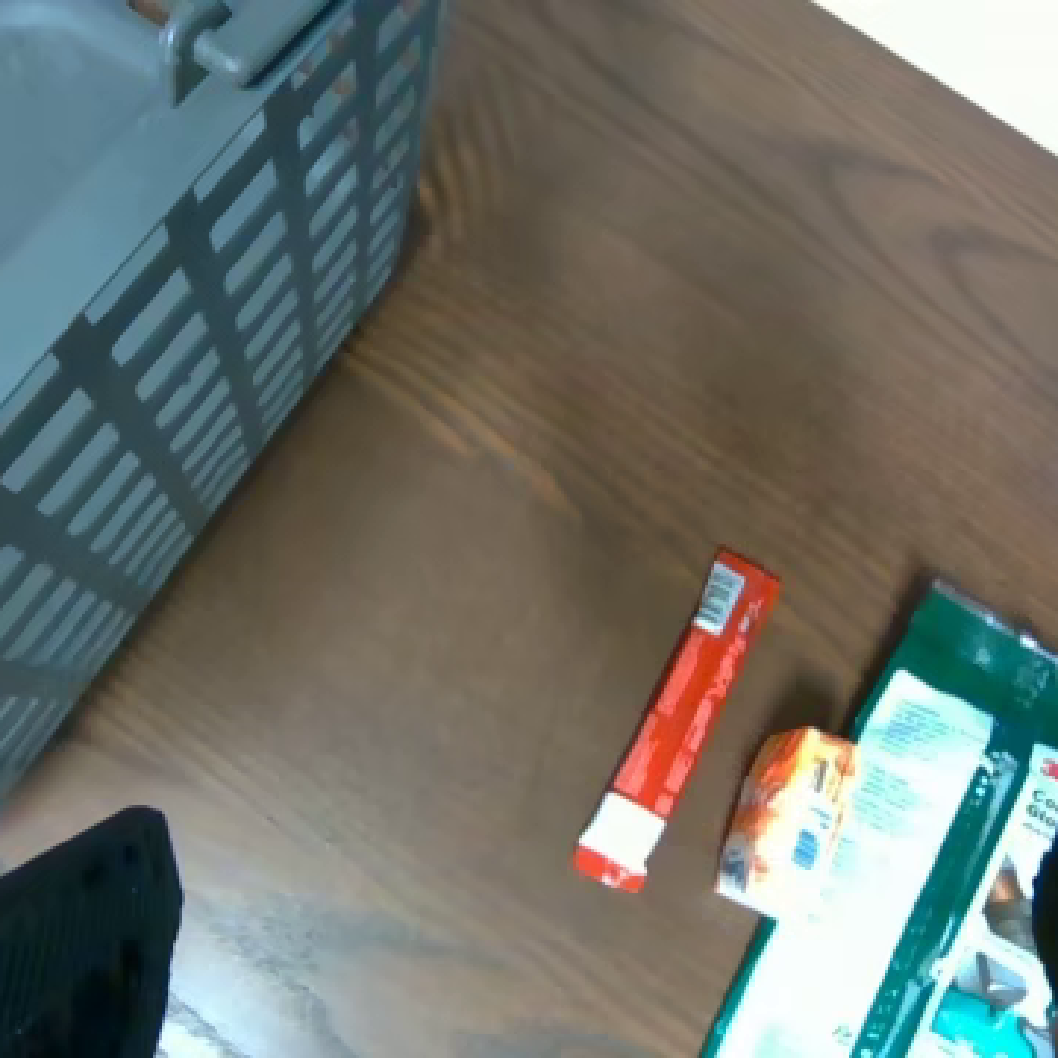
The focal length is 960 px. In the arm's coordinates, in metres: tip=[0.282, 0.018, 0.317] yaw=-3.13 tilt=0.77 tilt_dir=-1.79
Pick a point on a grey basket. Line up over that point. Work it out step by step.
Grey basket: pixel (4, 442)
Going straight down, the gripper lands at: (444, 822)
Gap right in the picture ≈ -0.107 m
Gap up in the picture ≈ 0.078 m
Picture right, in the arm's axes = (cos(yaw), sin(yaw)) = (cos(-3.13), sin(-3.13)) = (-1.000, -0.012)
Picture up, in the arm's axes = (-sin(yaw), cos(yaw)) = (0.012, -1.000)
Move = gap right × picture right + gap up × picture up = -0.107 × (-1.000, -0.012) + 0.078 × (0.012, -1.000) = (0.108, -0.077) m
New position = tip + move = (0.282, 0.018) + (0.108, -0.077) = (0.390, -0.059) m
Distance to move = √(0.108² + (-0.077)²) = 0.133 m
Lined up before the move (within 0.02 m)? 0.133 ≥ 0.02, so no
